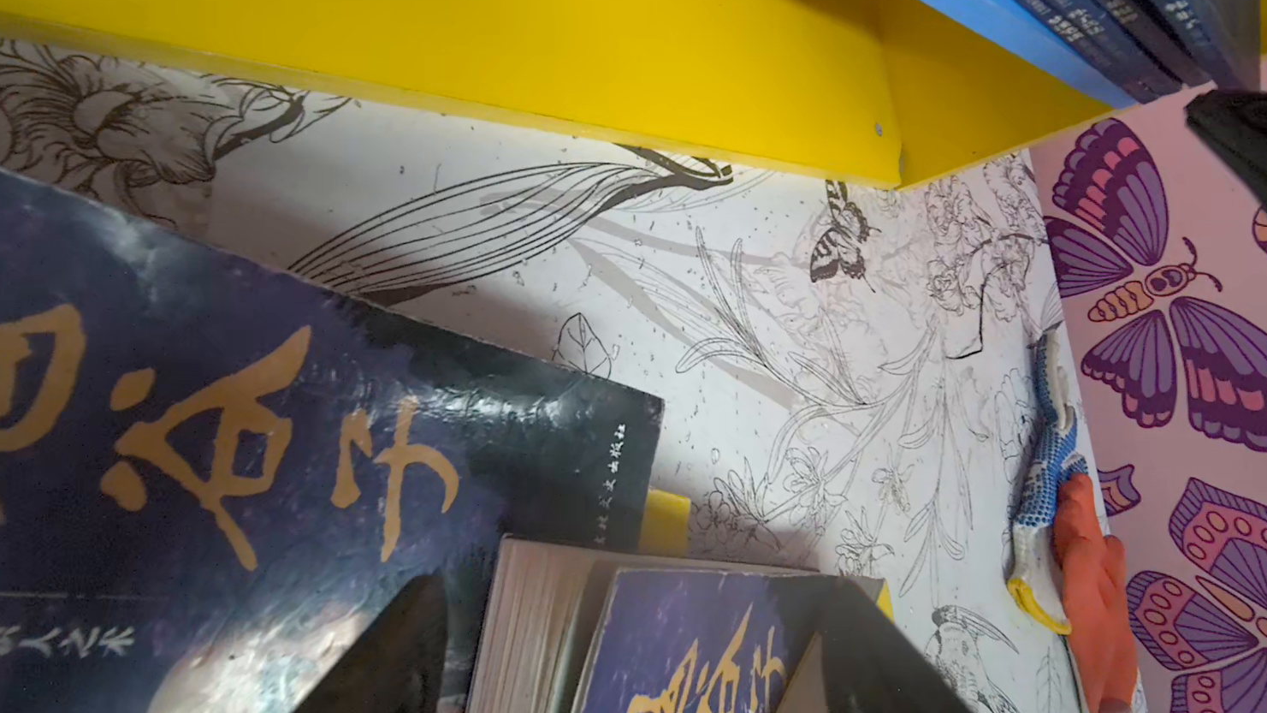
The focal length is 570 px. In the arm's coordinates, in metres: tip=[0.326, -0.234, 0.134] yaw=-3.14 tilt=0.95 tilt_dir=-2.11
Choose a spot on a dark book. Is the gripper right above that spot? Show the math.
Dark book: pixel (677, 679)
Spot straight below the gripper: (458, 563)
Error right in the image ≈ 0.060 m
Error up in the image ≈ -0.031 m
Image right, in the arm's axes = (cos(yaw), sin(yaw)) = (cos(-3.14), sin(-3.14)) = (-1.000, -0.002)
Image up, in the arm's axes = (-sin(yaw), cos(yaw)) = (0.002, -1.000)
Move = error right × image right + error up × image up = 0.060 × (-1.000, -0.002) + (-0.031) × (0.002, -1.000) = (-0.060, 0.031) m
Goal = tip + move = (0.326, -0.234) + (-0.060, 0.031) = (0.266, -0.203) m
Length of the move = √((-0.060)² + 0.031²) = 0.068 m
Lined up (within 0.02 m)? 0.068 ≥ 0.02, so no
